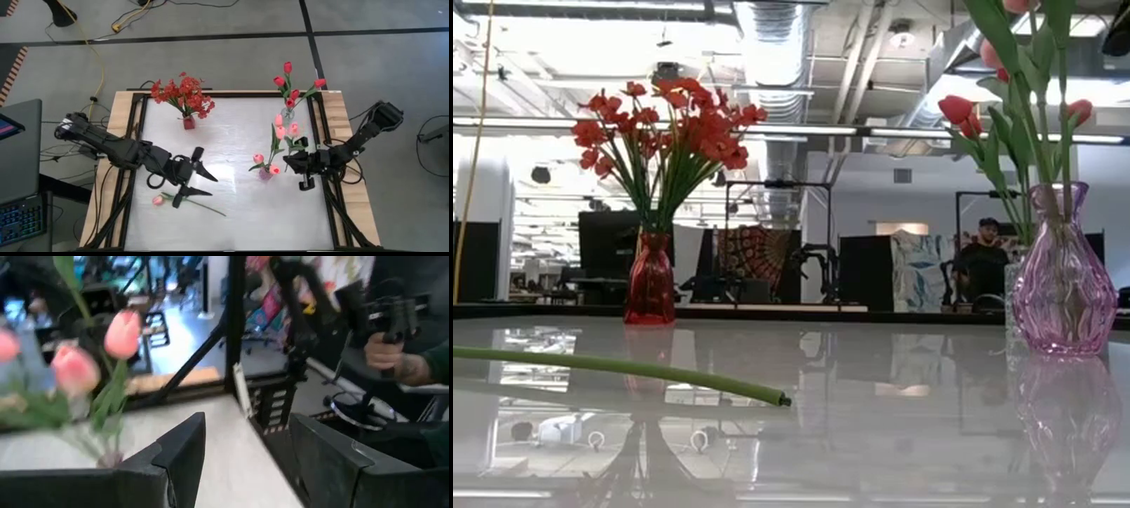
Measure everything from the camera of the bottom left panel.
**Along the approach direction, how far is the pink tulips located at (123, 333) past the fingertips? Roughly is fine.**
14 centimetres.

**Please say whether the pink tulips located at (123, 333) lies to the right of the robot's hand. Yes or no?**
No.

